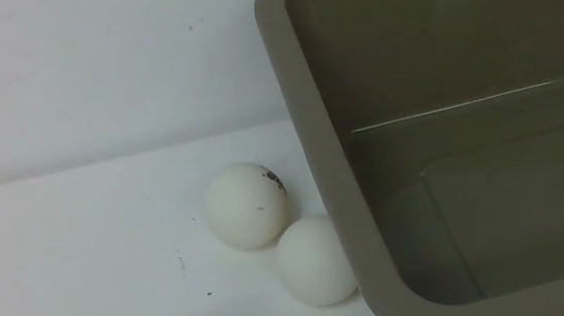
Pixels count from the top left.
From the viewpoint of this photo, the surface at [12, 158] is 19.3 inches away.
From the viewpoint of this photo, the surface at [41, 124] is 18.9 inches away.
From the viewpoint of this photo, the surface at [430, 119] is 19.4 inches away.
From the viewpoint of this photo, the surface at [24, 132] is 18.9 inches away.
From the viewpoint of this photo, the surface at [466, 151] is 18.7 inches away.
From the viewpoint of this photo, the surface at [116, 114] is 19.2 inches away.
The actual distance between the surface at [304, 149] and the surface at [466, 151] is close to 6.0 inches.
